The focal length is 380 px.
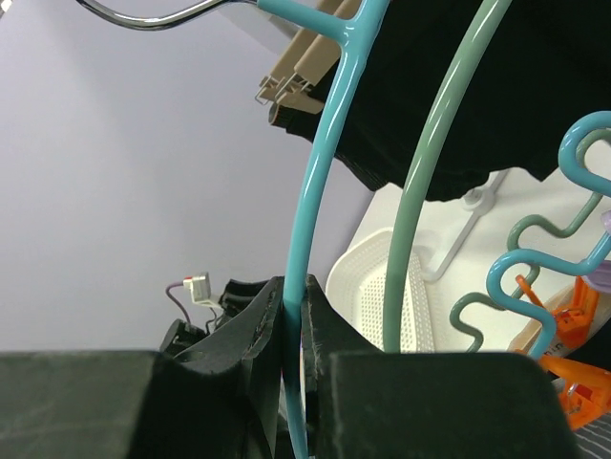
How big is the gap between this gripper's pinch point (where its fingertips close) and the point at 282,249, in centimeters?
87.0

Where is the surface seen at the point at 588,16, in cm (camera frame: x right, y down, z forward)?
(20.6, -15.8, 27.4)

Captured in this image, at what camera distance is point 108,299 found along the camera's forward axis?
2.801 feet

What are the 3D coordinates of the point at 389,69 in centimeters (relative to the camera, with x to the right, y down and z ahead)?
(7.9, -15.8, 36.4)

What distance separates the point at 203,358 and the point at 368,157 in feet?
1.493

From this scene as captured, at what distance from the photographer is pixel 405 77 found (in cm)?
36.5

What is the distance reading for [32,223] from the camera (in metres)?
0.781

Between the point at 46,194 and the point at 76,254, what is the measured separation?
14.0 cm

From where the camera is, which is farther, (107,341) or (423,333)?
(107,341)

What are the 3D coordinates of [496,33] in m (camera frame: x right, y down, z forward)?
(0.154, -0.161, 0.304)

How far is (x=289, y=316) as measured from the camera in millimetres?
115

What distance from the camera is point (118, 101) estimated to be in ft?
2.708

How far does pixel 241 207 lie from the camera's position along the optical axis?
95.9 centimetres

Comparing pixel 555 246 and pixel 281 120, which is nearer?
pixel 281 120

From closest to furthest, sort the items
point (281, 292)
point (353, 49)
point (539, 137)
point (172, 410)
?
point (172, 410), point (353, 49), point (281, 292), point (539, 137)

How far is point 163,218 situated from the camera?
887 millimetres

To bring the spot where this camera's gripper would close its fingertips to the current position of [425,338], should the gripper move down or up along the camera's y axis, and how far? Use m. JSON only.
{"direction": "down", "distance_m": 0.162}

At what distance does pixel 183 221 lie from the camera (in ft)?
2.971

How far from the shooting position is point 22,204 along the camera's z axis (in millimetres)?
770

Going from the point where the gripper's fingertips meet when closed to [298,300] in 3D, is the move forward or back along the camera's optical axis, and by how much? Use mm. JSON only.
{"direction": "back", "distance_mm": 34}

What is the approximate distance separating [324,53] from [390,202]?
67.6 centimetres

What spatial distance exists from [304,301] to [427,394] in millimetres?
81

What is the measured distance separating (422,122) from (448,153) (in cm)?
5.0

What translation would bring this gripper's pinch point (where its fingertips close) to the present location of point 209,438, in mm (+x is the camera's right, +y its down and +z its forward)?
(-6, 4, -106)

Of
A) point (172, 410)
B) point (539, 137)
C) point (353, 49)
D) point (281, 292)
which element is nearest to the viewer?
point (172, 410)

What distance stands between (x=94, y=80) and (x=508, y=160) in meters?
0.822

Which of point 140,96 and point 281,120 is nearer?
point 281,120
